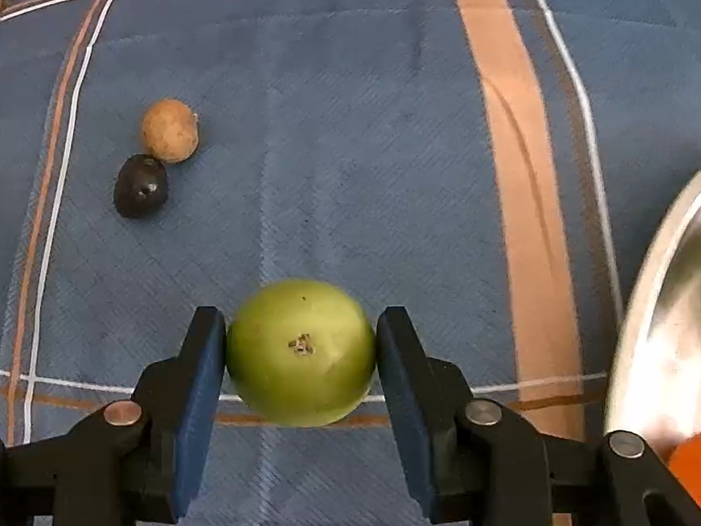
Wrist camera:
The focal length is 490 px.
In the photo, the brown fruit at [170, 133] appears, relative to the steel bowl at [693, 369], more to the left.
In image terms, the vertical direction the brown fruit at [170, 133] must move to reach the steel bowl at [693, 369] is down.
